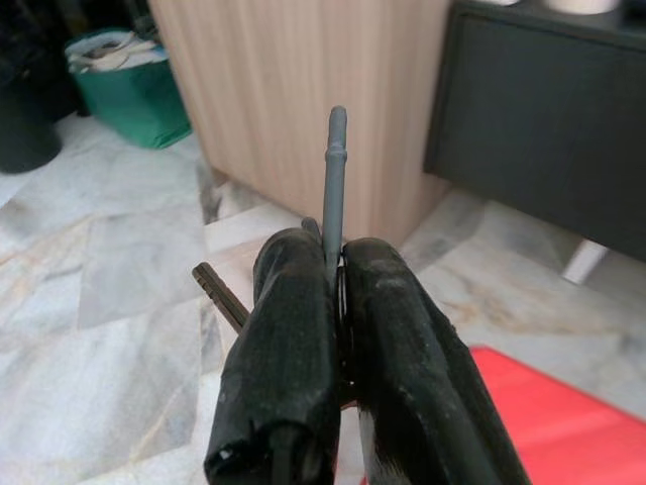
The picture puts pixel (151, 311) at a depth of 36.9 inches.
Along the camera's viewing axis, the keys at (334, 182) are 4.0 inches out.
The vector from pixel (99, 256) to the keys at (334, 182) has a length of 44.2 inches.
